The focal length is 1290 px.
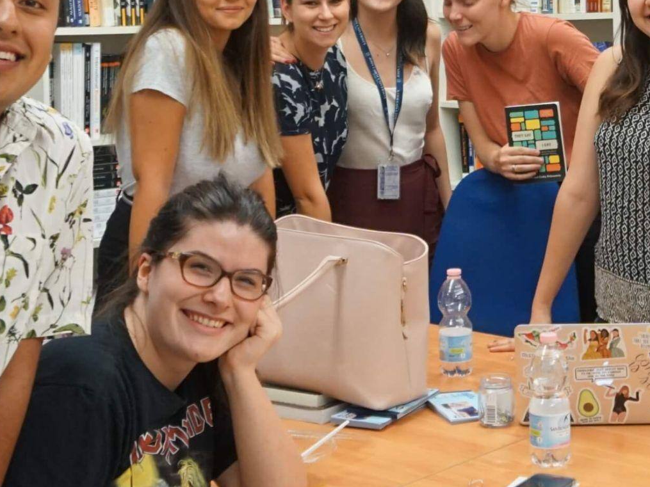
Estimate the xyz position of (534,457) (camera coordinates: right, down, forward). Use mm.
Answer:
(353, 361, 2169)

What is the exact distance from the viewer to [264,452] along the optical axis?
1921 mm

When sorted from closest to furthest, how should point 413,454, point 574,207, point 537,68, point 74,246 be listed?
1. point 74,246
2. point 413,454
3. point 574,207
4. point 537,68

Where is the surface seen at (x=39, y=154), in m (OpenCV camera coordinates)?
(-0.35, -0.11, 1.59)

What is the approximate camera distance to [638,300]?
8.90 ft

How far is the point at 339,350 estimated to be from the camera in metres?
2.40

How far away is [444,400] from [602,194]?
1.98ft

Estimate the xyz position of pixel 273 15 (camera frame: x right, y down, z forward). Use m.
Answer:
(-0.20, -0.86, 4.85)

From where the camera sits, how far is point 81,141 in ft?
5.53

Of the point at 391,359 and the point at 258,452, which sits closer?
the point at 258,452

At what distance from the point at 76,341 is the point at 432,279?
1593 mm

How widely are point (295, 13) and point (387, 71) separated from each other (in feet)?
1.30

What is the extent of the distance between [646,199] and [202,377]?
110 centimetres

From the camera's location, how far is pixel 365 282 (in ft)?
7.72

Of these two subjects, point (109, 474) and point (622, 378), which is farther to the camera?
point (622, 378)

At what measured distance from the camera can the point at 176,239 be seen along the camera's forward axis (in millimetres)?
1927

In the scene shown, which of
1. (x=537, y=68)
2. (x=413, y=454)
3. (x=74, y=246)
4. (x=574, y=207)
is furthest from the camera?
(x=537, y=68)

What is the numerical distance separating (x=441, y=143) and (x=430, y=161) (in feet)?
0.39

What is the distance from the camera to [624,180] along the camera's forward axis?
8.78ft

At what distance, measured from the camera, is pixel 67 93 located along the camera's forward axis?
4.34 metres

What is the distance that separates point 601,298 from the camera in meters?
2.84

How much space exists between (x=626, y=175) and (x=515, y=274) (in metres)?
0.57

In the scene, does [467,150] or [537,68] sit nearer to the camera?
[537,68]
